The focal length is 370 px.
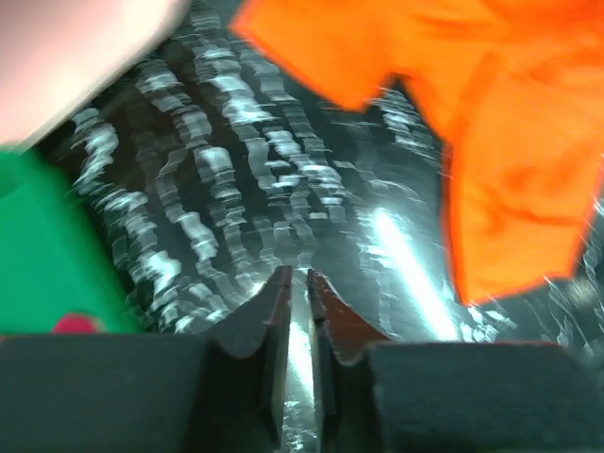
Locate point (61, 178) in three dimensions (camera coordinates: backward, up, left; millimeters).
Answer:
(-383, 54, 254)

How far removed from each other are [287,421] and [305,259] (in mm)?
170

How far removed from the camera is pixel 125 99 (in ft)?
1.275

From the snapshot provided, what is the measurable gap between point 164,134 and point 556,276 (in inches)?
17.10

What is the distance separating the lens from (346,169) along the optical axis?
382mm

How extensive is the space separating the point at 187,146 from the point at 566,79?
0.384 m

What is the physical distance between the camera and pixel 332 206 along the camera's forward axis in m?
0.383

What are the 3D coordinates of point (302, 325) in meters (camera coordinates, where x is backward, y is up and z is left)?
(-0.087, -0.023, 0.000)

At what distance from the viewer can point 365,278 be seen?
1.253 ft

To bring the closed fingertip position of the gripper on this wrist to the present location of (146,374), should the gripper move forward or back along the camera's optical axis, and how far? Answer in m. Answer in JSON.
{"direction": "back", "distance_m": 0.117}

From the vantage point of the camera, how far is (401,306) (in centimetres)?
38.1

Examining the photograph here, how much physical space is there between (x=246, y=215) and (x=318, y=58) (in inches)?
6.94

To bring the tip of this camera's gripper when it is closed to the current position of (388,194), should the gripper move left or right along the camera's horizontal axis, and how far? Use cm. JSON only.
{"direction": "right", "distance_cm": 9.0}

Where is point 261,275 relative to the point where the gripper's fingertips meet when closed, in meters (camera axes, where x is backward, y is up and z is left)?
(-0.236, -0.028, 0.041)

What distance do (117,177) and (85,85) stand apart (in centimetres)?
9.5

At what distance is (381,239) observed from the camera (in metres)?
0.381

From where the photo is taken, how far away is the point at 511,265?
1.193 feet

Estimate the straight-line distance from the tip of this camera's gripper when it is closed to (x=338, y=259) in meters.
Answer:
0.237

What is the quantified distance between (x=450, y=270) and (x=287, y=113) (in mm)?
235

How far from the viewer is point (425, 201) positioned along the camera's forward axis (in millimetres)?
380

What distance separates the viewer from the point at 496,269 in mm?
365

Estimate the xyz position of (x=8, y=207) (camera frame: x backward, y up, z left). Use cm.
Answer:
(-39.0, 2.5, 31.6)
